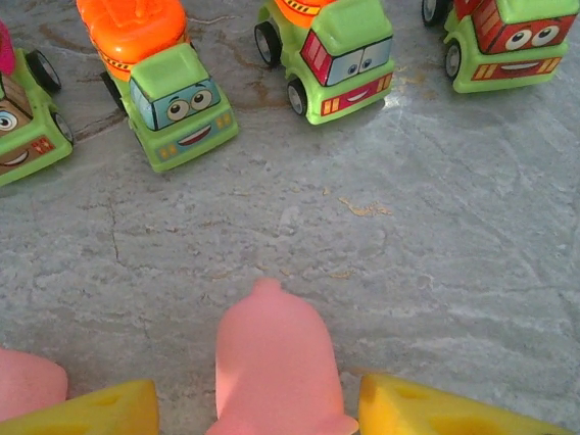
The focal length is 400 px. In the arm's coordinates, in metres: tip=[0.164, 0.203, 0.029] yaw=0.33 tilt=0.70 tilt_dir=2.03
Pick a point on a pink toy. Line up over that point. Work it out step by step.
Pink toy: at (281, 424)
Spot straight below the gripper: (259, 396)
Offset right in the image ≈ 0.006 m
Offset up in the image ≈ -0.004 m
Image right, in the arm's axes = (cos(yaw), sin(yaw)) = (cos(0.33), sin(0.33)) = (0.946, 0.324)
Image up, in the arm's axes = (-sin(yaw), cos(yaw)) = (-0.324, 0.946)
Move = offset right * image right + offset up * image up = 0.006 * (0.946, 0.324) + (-0.004) * (-0.324, 0.946) = (0.007, -0.002) m
Target = tip + move = (0.164, 0.203) + (0.007, -0.002) = (0.171, 0.201) m
Distance to move = sqrt(0.007^2 + (-0.002)^2) = 0.007 m
Lined up already (within 0.02 m)? 0.007 < 0.02, so yes
